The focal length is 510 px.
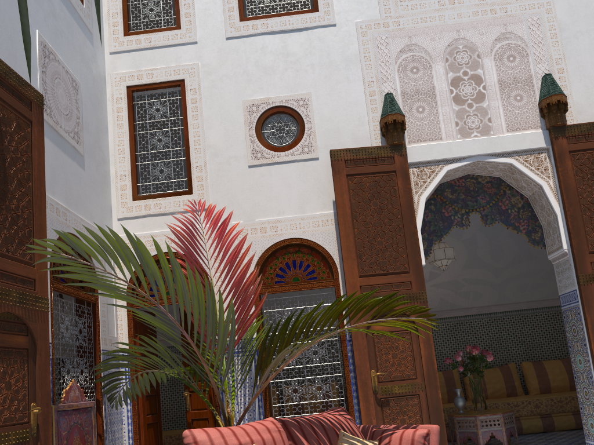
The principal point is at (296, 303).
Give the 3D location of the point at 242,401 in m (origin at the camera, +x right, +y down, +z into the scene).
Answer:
(-0.39, 0.72, 3.67)

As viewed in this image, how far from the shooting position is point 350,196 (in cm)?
375

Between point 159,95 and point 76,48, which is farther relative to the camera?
point 159,95

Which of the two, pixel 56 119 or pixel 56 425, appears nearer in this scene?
pixel 56 425

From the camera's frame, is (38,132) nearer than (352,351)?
Yes

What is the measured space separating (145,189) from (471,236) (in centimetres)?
407

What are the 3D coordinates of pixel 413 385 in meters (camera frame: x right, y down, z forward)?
(0.81, 0.58, 3.56)

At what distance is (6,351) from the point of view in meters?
2.28

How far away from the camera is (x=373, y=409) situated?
351cm

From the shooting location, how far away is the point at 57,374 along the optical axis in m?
6.11

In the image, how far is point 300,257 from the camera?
12.6 ft

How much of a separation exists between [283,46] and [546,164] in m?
2.24

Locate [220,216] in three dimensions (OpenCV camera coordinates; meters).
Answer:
(-0.48, -0.55, 3.21)

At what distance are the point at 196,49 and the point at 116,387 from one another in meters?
2.74

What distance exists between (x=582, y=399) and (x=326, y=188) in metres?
2.46

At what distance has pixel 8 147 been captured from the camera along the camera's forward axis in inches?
96.5

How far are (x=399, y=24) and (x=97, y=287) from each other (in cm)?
319

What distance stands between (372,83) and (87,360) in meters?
2.96

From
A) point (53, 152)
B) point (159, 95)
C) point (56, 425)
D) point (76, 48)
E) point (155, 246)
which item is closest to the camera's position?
point (155, 246)

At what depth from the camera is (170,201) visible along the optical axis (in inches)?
154

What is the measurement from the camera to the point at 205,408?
12.3ft

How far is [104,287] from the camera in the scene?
2493 mm

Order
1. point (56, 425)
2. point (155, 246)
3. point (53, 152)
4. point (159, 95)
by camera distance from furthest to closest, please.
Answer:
point (159, 95) > point (53, 152) > point (56, 425) > point (155, 246)
